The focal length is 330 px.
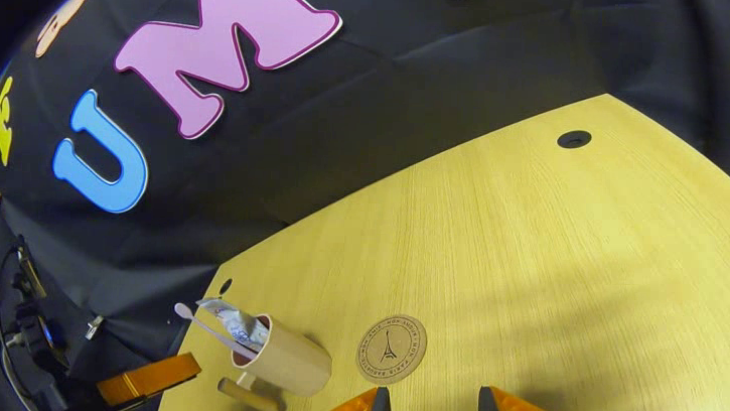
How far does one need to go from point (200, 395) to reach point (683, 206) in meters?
0.881

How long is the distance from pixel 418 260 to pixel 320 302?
0.597 ft

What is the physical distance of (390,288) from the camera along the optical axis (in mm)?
421

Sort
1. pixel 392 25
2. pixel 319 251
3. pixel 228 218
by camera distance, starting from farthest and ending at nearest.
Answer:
pixel 228 218, pixel 319 251, pixel 392 25

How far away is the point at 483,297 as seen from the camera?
31.3 centimetres

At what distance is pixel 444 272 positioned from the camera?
1.253 ft

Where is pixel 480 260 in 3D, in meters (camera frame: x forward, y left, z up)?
(0.361, -0.137, -0.073)

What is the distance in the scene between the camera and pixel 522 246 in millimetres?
338

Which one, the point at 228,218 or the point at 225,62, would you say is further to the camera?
the point at 228,218

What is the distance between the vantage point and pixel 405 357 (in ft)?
1.007

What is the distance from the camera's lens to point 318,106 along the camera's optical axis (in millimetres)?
580

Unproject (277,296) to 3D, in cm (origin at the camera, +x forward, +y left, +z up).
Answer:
(59.8, 17.8, -19.5)

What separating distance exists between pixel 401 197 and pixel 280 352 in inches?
15.53

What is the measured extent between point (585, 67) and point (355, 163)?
1.738ft

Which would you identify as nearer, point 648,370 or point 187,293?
point 648,370

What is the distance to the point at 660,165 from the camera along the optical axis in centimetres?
28.8

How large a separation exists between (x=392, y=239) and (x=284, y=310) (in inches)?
9.63

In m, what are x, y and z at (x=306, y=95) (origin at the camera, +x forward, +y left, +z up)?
(0.561, 0.113, 0.231)

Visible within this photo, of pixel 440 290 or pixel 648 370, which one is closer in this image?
pixel 648 370

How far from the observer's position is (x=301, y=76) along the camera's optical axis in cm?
53.2

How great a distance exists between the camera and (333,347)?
0.389 metres

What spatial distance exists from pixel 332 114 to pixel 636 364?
61.5 centimetres

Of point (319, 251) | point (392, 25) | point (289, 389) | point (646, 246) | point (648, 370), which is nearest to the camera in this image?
point (648, 370)
